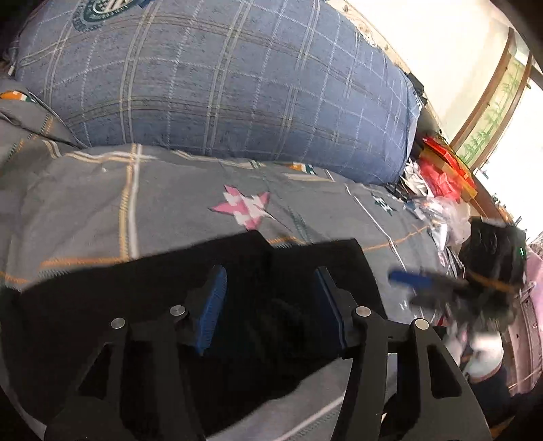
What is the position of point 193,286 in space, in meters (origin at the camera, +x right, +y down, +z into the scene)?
(-0.066, 0.058, 0.170)

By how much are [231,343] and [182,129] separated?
0.340 meters

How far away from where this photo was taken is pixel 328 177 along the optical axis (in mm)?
540

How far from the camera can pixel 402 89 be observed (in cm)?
53.4

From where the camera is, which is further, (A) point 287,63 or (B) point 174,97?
(A) point 287,63

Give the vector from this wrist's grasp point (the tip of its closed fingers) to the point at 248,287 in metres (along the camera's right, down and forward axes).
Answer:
(-0.019, 0.028, 0.061)

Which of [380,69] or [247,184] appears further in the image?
[380,69]

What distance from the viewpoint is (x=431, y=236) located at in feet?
1.981

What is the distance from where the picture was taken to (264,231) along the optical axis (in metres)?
0.269

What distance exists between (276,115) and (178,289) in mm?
373

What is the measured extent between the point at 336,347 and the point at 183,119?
377mm

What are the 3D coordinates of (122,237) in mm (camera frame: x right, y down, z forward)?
(-152, 17, 179)

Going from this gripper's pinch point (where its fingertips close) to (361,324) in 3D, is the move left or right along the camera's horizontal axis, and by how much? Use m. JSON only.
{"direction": "right", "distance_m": 0.036}

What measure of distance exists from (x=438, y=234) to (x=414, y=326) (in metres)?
0.788

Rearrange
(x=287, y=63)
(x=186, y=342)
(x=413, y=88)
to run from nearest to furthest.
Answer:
(x=186, y=342)
(x=287, y=63)
(x=413, y=88)

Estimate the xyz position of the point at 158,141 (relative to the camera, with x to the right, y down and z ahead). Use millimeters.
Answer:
(-198, -144, 319)

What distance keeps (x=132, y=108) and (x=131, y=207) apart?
0.184 m

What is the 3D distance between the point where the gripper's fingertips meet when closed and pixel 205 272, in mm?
81

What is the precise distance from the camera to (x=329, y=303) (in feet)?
0.285

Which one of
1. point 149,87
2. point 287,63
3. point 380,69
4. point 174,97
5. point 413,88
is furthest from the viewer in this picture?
point 413,88

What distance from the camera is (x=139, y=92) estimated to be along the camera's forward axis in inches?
9.51

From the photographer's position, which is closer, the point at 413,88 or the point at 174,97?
the point at 174,97

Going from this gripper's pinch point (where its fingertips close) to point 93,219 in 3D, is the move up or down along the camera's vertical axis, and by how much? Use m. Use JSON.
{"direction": "up", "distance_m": 0.037}

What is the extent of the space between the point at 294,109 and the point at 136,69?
1.070ft

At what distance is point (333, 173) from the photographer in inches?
22.33

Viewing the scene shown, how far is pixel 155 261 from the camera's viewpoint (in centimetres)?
16.9

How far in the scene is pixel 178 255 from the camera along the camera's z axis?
18.3cm
